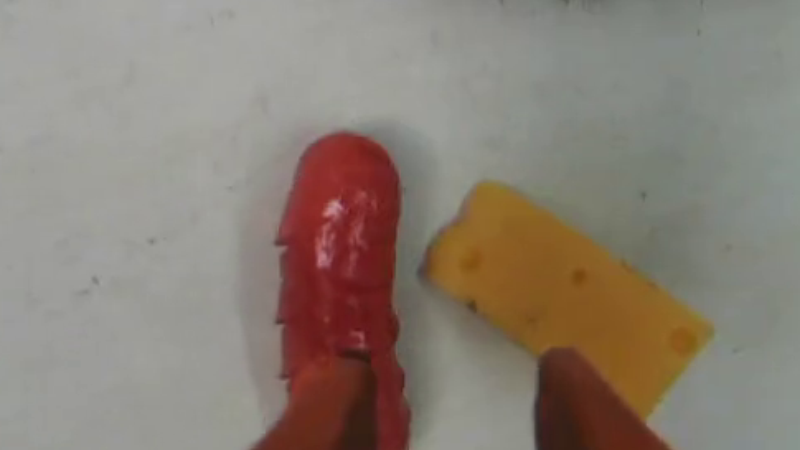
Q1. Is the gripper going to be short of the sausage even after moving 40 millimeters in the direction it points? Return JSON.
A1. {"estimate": true}

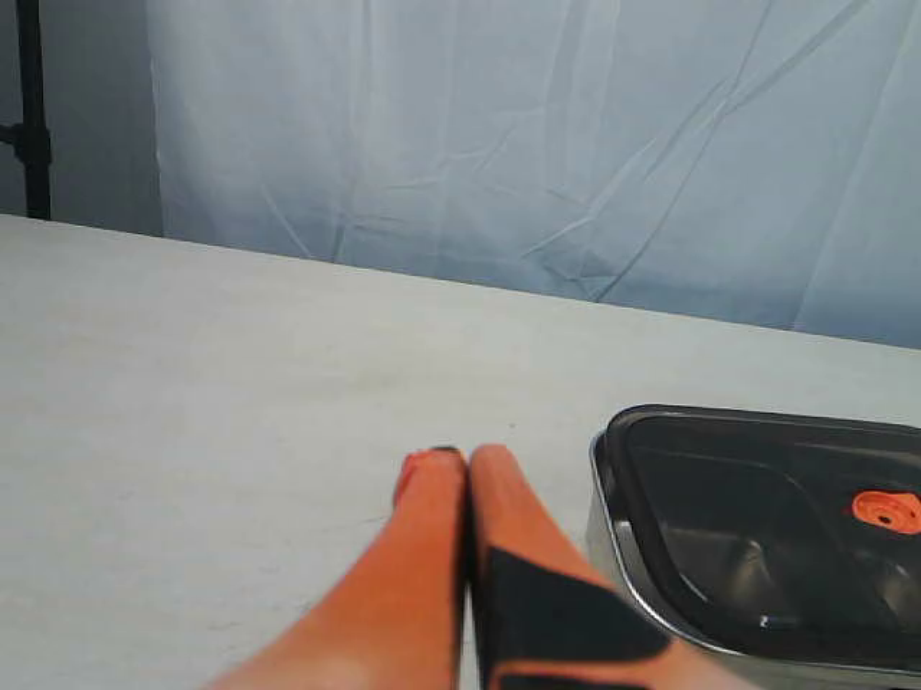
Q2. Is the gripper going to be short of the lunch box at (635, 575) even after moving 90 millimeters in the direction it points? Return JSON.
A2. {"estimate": true}

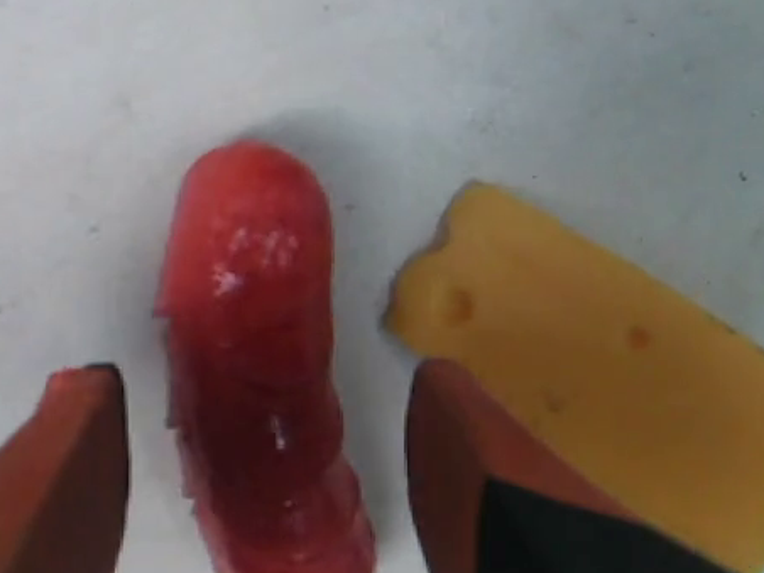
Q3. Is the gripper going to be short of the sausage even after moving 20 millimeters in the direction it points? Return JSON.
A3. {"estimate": false}

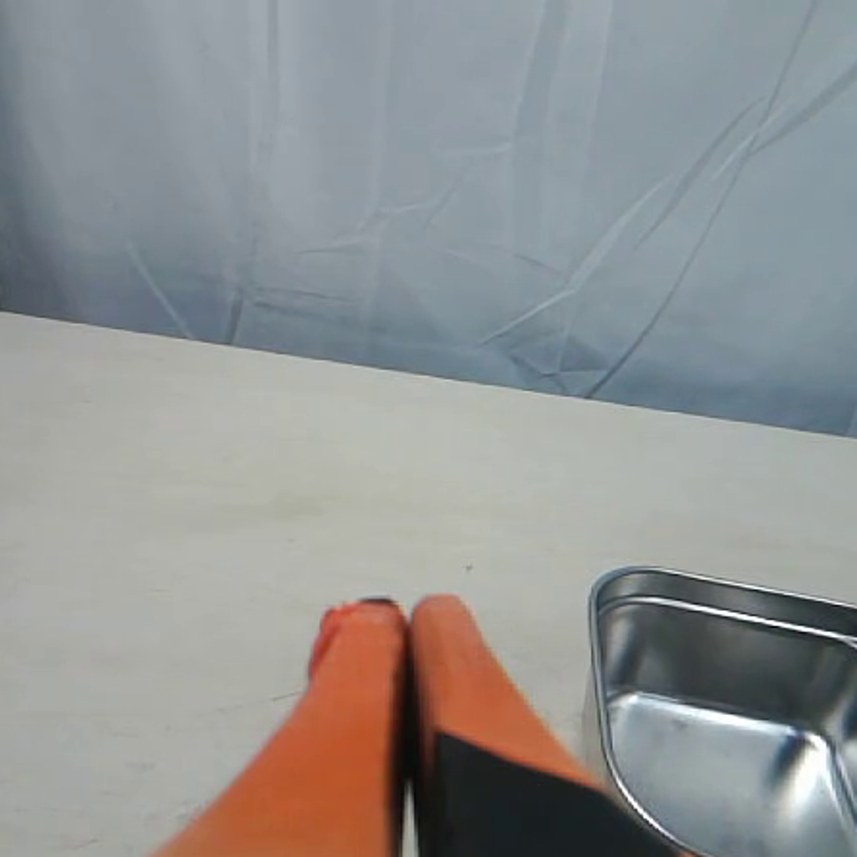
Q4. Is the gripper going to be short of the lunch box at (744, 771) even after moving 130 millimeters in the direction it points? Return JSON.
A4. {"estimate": true}

